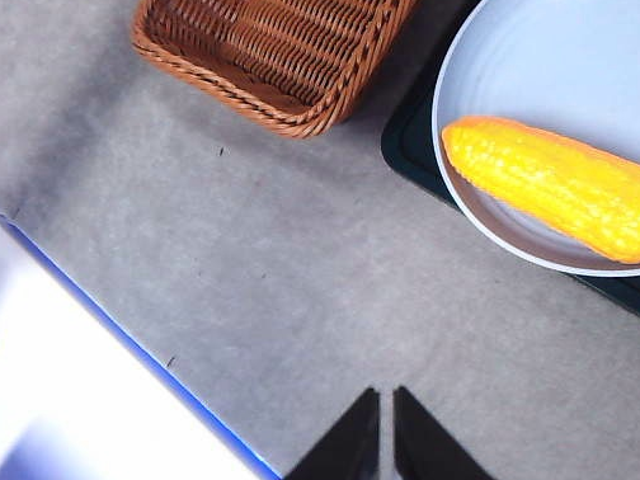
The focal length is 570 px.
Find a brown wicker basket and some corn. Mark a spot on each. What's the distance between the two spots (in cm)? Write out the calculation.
Brown wicker basket: at (286, 28), depth ≈ 42.3 cm
Corn: at (561, 189), depth ≈ 29.2 cm
Offset in the image plane ≈ 21.2 cm
Depth offset = 42.3 - 29.2 = 13.1 cm
Distance = sqrt(offset in the image plane^2 + depth offset^2) = sqrt(21.2^2 + 13.1^2) = 24.9 cm
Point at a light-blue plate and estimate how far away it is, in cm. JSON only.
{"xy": [603, 38], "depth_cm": 34.1}
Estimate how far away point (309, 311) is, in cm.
37.9
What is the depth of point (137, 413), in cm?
40.7
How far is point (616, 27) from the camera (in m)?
0.339
